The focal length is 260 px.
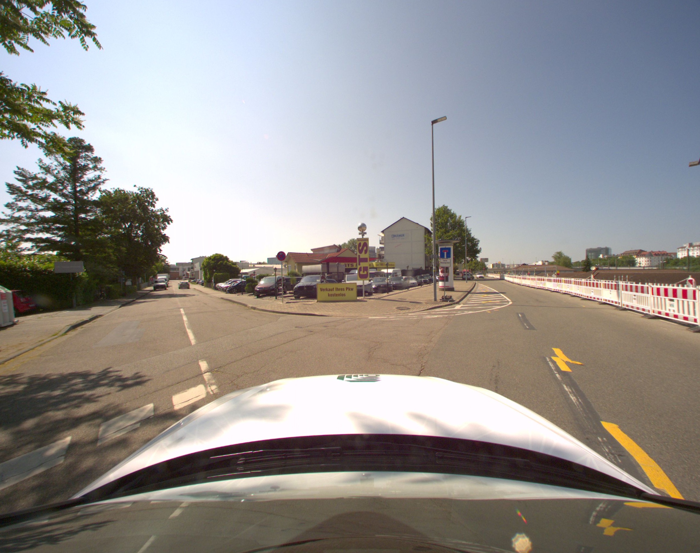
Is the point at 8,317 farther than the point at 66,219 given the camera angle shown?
No

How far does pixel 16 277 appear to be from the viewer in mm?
15192

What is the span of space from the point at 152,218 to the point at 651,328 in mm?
43794

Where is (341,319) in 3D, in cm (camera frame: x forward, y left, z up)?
(1035, 52, -174)

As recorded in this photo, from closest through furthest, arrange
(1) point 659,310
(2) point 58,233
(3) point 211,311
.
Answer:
1. (1) point 659,310
2. (3) point 211,311
3. (2) point 58,233

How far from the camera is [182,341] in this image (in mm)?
6658

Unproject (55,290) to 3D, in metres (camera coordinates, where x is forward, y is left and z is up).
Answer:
(16.08, 18.36, -0.97)

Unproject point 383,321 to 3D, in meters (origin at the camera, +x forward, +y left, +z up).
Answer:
(9.57, -1.06, -1.66)

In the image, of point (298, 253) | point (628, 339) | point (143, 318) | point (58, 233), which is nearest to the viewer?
point (628, 339)

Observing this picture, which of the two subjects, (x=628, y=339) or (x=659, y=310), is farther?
(x=659, y=310)

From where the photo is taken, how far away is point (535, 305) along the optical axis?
1228cm

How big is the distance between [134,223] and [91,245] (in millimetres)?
14653

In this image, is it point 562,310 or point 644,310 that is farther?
point 562,310

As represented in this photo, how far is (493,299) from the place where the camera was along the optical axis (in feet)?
50.6

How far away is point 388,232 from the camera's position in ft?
215

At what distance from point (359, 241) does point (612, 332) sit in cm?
1209

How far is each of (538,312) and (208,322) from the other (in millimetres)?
12483

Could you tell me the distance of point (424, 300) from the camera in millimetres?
14893

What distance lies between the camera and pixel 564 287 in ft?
59.7

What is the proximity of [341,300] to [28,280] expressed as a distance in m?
18.5

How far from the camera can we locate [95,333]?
27.1 feet

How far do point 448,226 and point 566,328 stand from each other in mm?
62537

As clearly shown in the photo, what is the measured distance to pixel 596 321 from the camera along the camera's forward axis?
7.95 metres
